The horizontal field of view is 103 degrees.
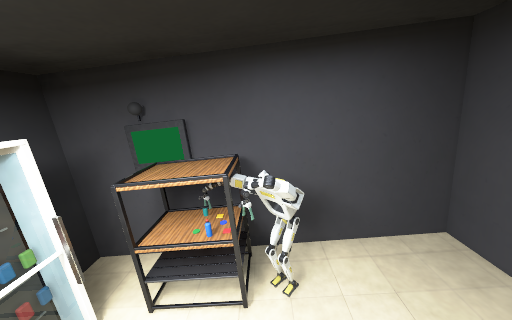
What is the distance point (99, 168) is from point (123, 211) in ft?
5.064

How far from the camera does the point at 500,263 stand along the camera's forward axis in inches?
97.37

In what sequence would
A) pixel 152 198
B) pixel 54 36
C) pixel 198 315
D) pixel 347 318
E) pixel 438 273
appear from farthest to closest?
pixel 152 198 → pixel 438 273 → pixel 198 315 → pixel 347 318 → pixel 54 36

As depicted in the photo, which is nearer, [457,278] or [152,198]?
[457,278]

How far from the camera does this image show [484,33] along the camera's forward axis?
2.398 m

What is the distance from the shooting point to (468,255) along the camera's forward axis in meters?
2.740

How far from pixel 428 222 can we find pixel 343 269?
5.418ft

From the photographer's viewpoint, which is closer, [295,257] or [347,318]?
[347,318]

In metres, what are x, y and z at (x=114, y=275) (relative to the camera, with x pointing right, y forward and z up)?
(-2.154, 3.126, -1.758)

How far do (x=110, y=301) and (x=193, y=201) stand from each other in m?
1.600

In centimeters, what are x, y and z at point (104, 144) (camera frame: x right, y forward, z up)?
(-227.3, 308.1, 23.3)

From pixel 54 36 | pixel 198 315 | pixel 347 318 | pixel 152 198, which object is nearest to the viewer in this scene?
pixel 54 36

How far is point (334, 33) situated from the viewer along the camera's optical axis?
256.6 cm

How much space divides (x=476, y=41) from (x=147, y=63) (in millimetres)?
4154

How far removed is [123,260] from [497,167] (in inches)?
212.38

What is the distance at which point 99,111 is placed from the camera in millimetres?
2959

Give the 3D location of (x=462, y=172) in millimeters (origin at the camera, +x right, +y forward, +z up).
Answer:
(2862, 2846, -173)

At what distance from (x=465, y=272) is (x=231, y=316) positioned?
285.6cm

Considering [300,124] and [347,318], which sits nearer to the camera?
[347,318]

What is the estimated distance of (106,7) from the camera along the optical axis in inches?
55.86

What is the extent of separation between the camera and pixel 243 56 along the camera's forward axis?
2.703 metres

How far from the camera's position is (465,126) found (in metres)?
2.738

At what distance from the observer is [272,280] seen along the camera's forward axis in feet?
8.783
